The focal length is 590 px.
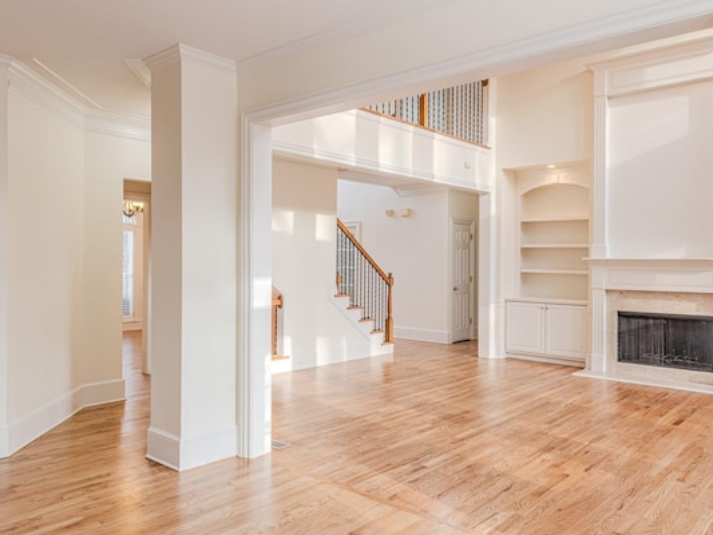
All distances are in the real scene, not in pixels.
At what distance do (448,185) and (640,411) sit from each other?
3708 millimetres

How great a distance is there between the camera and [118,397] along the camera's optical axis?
17.5 feet

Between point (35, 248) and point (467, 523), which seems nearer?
point (467, 523)

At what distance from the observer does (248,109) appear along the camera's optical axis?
12.6 feet

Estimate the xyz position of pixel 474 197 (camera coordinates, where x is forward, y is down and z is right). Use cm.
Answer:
(1023, -121, 203)

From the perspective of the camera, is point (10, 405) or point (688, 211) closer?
point (10, 405)

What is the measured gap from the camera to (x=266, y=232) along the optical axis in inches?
156

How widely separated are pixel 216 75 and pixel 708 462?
4.16m

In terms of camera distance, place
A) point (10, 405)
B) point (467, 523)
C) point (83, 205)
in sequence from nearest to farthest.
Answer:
point (467, 523) < point (10, 405) < point (83, 205)

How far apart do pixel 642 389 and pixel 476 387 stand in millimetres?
1767

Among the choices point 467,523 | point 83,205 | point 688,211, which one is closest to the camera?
point 467,523

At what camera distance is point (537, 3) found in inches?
103

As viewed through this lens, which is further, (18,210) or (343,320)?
(343,320)

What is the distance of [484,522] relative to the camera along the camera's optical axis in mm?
3014

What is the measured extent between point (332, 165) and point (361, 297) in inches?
95.2

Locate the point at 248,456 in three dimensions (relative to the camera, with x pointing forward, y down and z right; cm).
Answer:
(384, 125, -72)

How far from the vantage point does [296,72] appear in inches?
142

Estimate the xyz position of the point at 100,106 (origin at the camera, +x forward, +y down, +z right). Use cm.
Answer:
(481, -135, -214)

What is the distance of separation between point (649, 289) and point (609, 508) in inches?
172

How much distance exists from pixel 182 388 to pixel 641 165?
591 centimetres

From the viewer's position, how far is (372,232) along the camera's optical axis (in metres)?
10.4

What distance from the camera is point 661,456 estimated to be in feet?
13.6

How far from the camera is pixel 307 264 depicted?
293 inches
